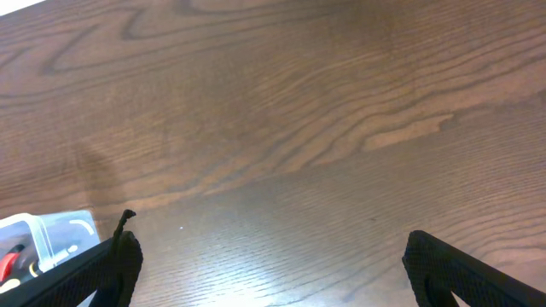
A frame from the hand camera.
i need the depth for the surface at <511, 153> Approximately 340 millimeters.
Tell me the distance from the viewpoint to the surface at <372, 264>. Approximately 352 millimeters.
What depth does the camera see the surface at <412, 282> at? Approximately 91 millimeters.
camera to the surface at <405, 32> distance pls Approximately 362 millimeters.
The surface at <511, 153> from the surface at <412, 282>, distance? Approximately 357 millimeters.
